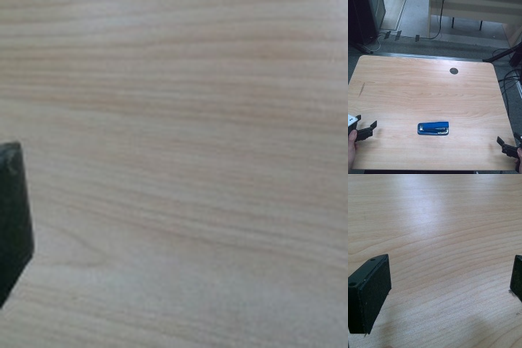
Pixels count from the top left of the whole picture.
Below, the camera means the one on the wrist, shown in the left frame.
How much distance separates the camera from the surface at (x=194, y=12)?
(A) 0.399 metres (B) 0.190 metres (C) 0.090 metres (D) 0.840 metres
(B)

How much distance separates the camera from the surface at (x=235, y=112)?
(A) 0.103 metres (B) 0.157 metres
(B)

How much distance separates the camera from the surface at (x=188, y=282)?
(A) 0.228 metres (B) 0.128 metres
(B)

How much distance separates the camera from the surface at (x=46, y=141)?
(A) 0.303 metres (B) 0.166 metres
(B)

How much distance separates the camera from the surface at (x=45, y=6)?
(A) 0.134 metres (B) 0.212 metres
(B)

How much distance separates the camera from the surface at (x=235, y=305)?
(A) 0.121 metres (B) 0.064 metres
(A)

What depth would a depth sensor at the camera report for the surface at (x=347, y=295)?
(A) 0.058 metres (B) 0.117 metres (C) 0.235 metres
(B)

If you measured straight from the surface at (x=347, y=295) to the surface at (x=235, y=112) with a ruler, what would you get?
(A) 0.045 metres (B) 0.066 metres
(B)

